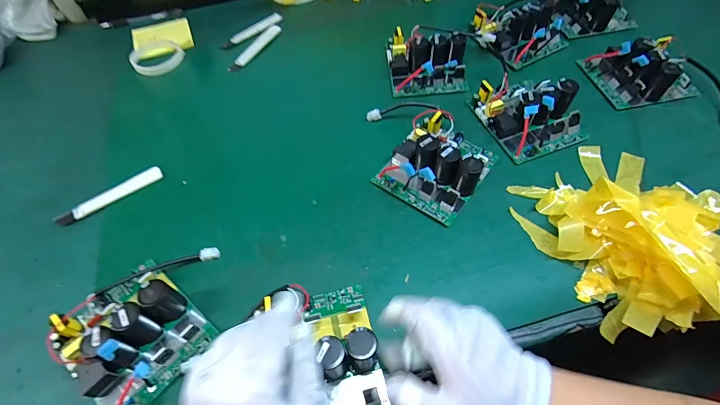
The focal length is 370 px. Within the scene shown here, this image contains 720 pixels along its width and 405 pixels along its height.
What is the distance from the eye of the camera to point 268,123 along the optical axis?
58.3 cm

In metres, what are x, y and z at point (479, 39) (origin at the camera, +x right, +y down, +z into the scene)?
(0.210, -0.285, 0.641)

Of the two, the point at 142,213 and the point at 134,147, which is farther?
the point at 134,147

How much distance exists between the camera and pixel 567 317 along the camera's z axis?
39.7cm

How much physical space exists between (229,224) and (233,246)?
0.113ft

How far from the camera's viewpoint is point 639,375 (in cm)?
93.6

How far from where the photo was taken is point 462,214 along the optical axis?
0.468 metres

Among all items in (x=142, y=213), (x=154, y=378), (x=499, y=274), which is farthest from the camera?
(x=142, y=213)

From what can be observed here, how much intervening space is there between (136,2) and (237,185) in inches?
21.60

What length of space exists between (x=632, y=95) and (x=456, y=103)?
26.5 centimetres

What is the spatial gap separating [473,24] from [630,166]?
1.161 ft

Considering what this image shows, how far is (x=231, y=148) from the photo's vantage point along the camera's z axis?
554mm

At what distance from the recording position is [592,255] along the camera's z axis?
1.365 feet

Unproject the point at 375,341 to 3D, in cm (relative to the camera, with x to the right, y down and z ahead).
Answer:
(1.5, 12.8, 33.7)

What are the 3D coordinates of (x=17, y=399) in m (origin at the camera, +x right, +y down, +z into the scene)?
(-0.351, 0.202, 0.375)

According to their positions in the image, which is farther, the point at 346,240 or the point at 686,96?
the point at 686,96

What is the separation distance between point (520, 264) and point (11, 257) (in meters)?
0.630

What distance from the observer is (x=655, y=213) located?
0.375m

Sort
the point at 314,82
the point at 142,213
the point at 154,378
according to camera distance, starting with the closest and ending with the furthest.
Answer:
the point at 154,378 < the point at 142,213 < the point at 314,82

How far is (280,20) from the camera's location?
72.3 cm

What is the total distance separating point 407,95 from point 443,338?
1.371 ft

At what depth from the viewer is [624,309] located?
40.1 centimetres

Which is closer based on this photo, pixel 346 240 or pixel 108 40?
pixel 346 240
